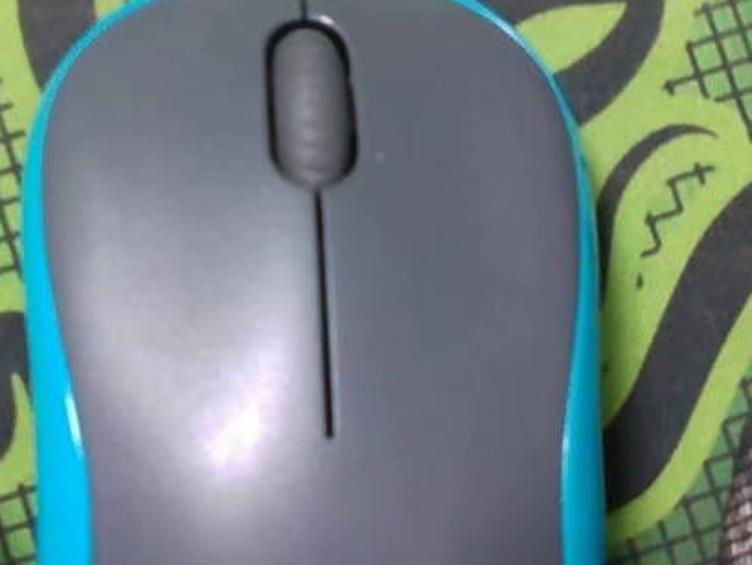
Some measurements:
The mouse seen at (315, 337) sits 3 cm from the gripper's fingertips.
